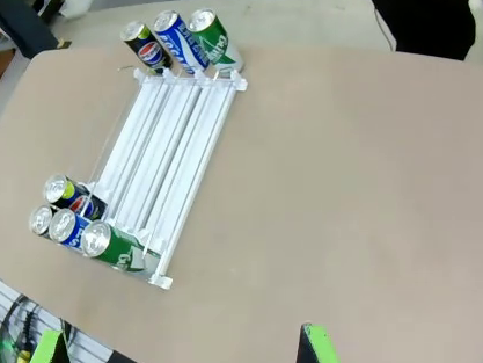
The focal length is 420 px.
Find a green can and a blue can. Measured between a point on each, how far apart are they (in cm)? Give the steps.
Green can: pixel (105, 242), depth ~ 55.2 cm
Blue can: pixel (67, 227), depth ~ 59.3 cm
Difference in the image plane ~ 6.8 cm
Depth difference = 59.3 - 55.2 = 4.1 cm
Distance = sqrt(difference in the image plane**2 + depth difference**2) = sqrt(6.8**2 + 4.1**2) = 7.9 cm
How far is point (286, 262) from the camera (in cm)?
57.4
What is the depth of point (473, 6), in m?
1.470
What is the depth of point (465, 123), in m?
0.516
